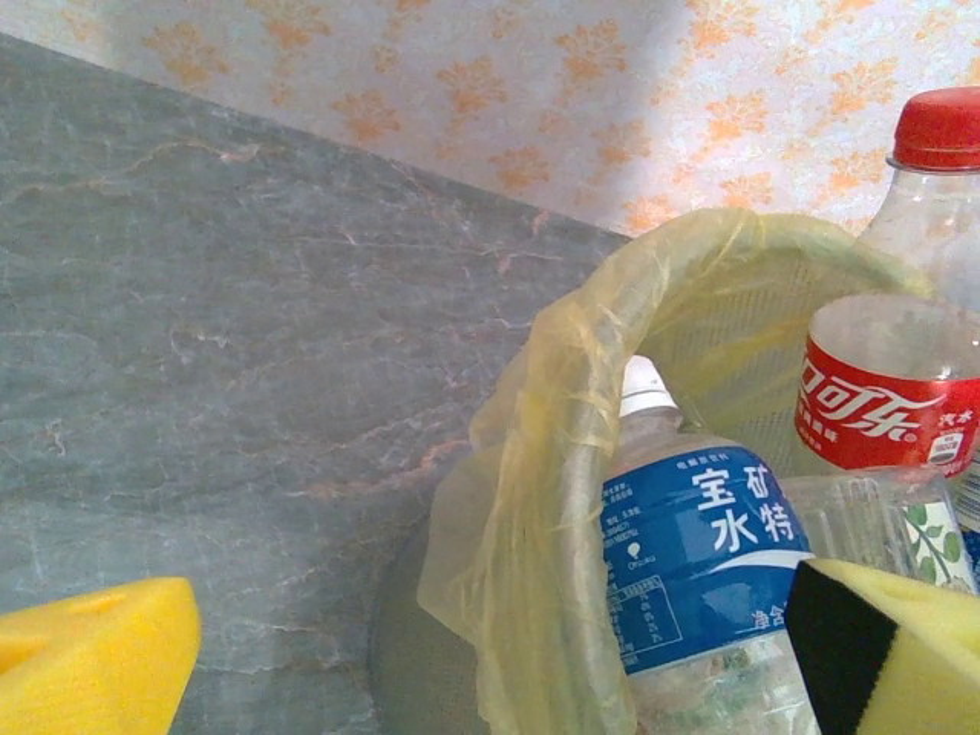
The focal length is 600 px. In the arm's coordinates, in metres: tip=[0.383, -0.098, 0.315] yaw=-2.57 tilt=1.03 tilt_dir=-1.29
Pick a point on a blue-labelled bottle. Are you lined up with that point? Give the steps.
Blue-labelled bottle: at (702, 532)
Where the gripper would land if it went straight down: (259, 674)
Gap right in the picture ≈ 0.070 m
Gap up in the picture ≈ 0.023 m
Picture right, in the arm's axes = (cos(yaw), sin(yaw)) = (cos(-2.57), sin(-2.57)) = (-0.841, -0.541)
Picture up, in the arm's axes = (-sin(yaw), cos(yaw)) = (0.541, -0.841)
Move = gap right × picture right + gap up × picture up = 0.070 × (-0.841, -0.541) + 0.023 × (0.541, -0.841) = (-0.046, -0.057) m
New position = tip + move = (0.383, -0.098) + (-0.046, -0.057) = (0.337, -0.155) m
Distance to move = √((-0.046)² + (-0.057)²) = 0.073 m
Lined up (within 0.02 m)? 0.073 ≥ 0.02, so no
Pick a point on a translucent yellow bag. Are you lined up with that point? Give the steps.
Translucent yellow bag: at (712, 294)
Where the gripper would land if it went straight down: (259, 674)
Gap right in the picture ≈ 0.112 m
Gap up in the picture ≈ 0.118 m
Picture right, in the arm's axes = (cos(yaw), sin(yaw)) = (cos(-2.57), sin(-2.57)) = (-0.841, -0.541)
Picture up, in the arm's axes = (-sin(yaw), cos(yaw)) = (0.541, -0.841)
Move = gap right × picture right + gap up × picture up = 0.112 × (-0.841, -0.541) + 0.118 × (0.541, -0.841) = (-0.030, -0.160) m
New position = tip + move = (0.383, -0.098) + (-0.030, -0.160) = (0.353, -0.258) m
Distance to move = √((-0.030)² + (-0.160)²) = 0.163 m
Lined up (within 0.02 m)? 0.163 ≥ 0.02, so no
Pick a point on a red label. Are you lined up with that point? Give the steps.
Red label: at (859, 417)
Where the gripper would land if it went straight down: (259, 674)
Gap right in the picture ≈ 0.156 m
Gap up in the picture ≈ 0.072 m
Picture right, in the arm's axes = (cos(yaw), sin(yaw)) = (cos(-2.57), sin(-2.57)) = (-0.841, -0.541)
Picture up, in the arm's axes = (-sin(yaw), cos(yaw)) = (0.541, -0.841)
Move = gap right × picture right + gap up × picture up = 0.156 × (-0.841, -0.541) + 0.072 × (0.541, -0.841) = (-0.092, -0.145) m
New position = tip + move = (0.383, -0.098) + (-0.092, -0.145) = (0.291, -0.243) m
Distance to move = √((-0.092)² + (-0.145)²) = 0.172 m
Lined up (within 0.02 m)? 0.172 ≥ 0.02, so no
